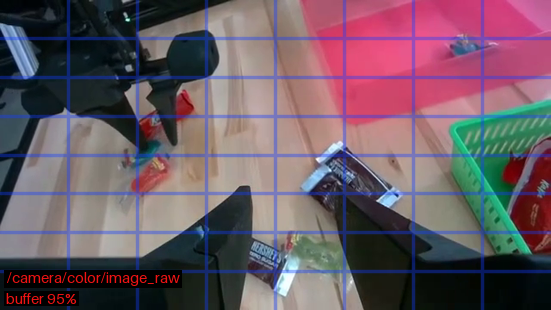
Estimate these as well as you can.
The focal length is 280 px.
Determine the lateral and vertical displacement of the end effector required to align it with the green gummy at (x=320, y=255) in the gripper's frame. Right 0.028 m / down 0.105 m
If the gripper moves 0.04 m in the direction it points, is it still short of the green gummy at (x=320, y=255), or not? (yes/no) Yes
